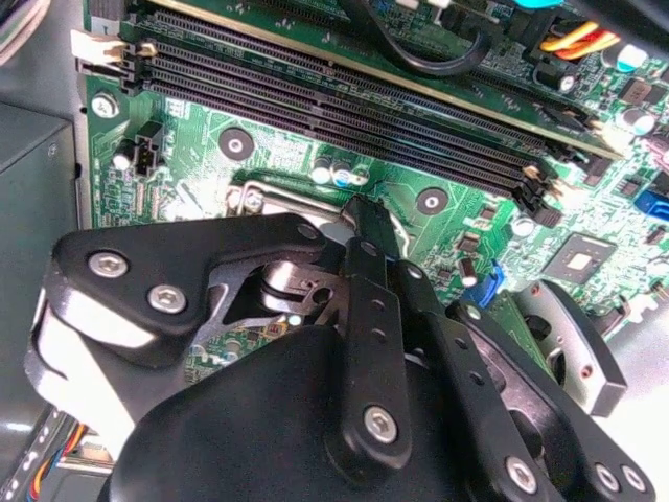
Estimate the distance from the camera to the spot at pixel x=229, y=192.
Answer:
153 mm.
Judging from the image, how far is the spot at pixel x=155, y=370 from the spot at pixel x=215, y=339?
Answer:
141 mm.
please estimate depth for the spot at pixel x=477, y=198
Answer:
156 mm.
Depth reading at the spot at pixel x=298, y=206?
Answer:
155 mm.
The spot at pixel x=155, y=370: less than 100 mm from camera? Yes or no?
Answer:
Yes.
